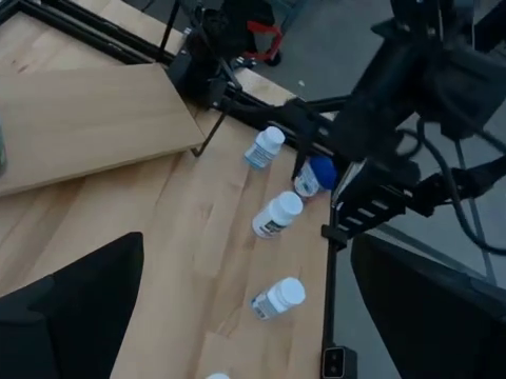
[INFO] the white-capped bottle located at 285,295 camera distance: 19 inches.
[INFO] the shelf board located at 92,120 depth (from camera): 21 inches.
